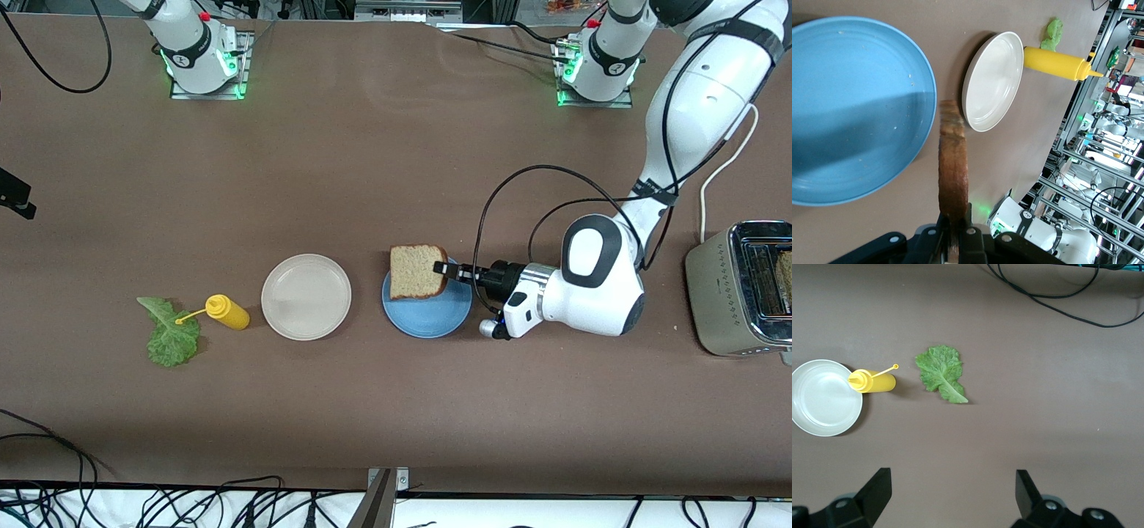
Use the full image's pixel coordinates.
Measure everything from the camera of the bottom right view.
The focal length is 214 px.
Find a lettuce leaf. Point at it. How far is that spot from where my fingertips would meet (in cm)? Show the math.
Where the fingertips would meet: pixel (955, 474), depth: about 16.4 cm
Lettuce leaf: pixel (941, 373), depth: about 54.1 cm
Forward = object depth - fingertip depth = 54.1 - 16.4 = 37.7 cm
Right of the fingertips: about -6.0 cm
Down from the fingertips: about -12.0 cm
Straight-line distance = sqrt(forward^2 + right^2 + down^2) = sqrt(37.7^2 + (-6.0)^2 + (-12.0)^2) = 40.0 cm
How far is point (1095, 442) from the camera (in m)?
0.569
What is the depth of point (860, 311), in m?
0.551
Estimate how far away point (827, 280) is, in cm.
54.6
